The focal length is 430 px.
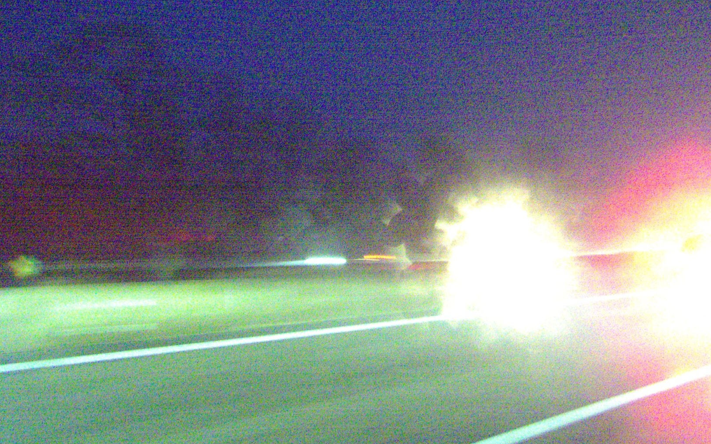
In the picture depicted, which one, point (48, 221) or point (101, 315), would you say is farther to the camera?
point (48, 221)

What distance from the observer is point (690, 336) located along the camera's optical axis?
620 centimetres

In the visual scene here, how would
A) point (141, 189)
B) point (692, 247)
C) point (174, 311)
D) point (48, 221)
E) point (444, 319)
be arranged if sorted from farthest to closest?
point (141, 189) → point (48, 221) → point (692, 247) → point (444, 319) → point (174, 311)

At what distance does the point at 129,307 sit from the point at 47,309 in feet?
3.20

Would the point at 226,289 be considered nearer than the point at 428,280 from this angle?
Yes

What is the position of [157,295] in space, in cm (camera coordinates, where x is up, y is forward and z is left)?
(-107, 647, 297)

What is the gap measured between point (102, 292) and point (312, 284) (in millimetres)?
3276

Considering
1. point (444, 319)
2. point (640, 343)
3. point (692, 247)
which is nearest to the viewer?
point (640, 343)

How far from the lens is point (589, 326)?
22.0 feet

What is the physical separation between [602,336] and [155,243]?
3772cm

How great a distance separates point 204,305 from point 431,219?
6166cm

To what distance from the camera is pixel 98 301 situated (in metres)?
6.10

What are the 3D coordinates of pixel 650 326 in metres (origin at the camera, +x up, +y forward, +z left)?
(-1.59, 6.69, -4.69)

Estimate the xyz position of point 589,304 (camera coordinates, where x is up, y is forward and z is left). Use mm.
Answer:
(-1648, 8753, -4849)

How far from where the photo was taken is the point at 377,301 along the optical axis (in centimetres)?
834

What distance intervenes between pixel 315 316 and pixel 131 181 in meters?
48.9

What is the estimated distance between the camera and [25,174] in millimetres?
39507

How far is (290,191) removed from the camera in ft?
197

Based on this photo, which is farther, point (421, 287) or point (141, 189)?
point (141, 189)

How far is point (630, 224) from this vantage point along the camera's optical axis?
9480 mm

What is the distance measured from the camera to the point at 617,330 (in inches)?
256

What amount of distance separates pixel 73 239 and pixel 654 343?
1536 inches

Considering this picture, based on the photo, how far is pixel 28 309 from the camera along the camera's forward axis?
5.70m
